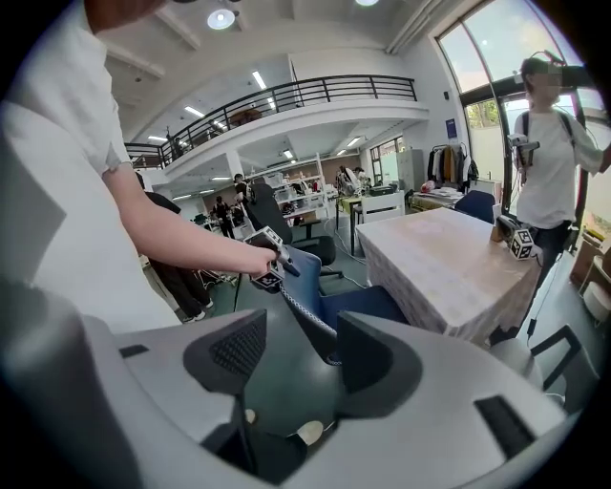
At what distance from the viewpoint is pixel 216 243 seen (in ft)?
0.831

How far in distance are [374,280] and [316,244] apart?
0.468 m

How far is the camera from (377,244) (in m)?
0.569

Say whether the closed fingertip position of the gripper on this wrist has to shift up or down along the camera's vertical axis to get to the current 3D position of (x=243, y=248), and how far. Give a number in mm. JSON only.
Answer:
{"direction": "up", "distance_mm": 39}

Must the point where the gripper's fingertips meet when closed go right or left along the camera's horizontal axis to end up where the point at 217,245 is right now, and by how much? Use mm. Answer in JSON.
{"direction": "left", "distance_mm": 159}

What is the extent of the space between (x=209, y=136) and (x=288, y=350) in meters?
5.165

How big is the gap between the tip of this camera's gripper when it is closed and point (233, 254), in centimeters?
21.7

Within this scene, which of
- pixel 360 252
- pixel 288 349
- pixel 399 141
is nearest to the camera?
pixel 288 349

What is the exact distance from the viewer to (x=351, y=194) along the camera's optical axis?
194.3cm

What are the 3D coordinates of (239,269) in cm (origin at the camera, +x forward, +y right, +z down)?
(28.5, -13.5, 5.8)

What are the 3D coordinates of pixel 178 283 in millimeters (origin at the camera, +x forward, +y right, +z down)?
(1184, -1296, 422)

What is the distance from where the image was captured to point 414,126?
3.082 meters

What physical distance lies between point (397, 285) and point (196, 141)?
5.490 m

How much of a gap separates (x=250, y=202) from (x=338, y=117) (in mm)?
3340

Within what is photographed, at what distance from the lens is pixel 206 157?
307.8cm

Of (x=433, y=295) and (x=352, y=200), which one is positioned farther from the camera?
(x=352, y=200)

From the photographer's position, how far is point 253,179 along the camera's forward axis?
146.32 inches

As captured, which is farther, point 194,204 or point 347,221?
point 194,204

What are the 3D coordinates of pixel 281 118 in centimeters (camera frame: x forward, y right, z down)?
(265.7, -50.9, -278.4)

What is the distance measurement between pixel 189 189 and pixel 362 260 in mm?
6616

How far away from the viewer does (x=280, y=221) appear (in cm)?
140.8

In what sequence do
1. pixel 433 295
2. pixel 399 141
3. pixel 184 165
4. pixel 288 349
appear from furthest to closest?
pixel 399 141 → pixel 184 165 → pixel 288 349 → pixel 433 295

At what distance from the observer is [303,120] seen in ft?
9.099

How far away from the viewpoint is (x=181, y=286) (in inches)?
48.09

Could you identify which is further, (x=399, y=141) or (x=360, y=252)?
(x=399, y=141)

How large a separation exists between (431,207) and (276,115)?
4.036 m

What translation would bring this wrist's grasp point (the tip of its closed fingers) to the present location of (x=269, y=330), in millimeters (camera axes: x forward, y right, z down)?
(1015, -288, 716)
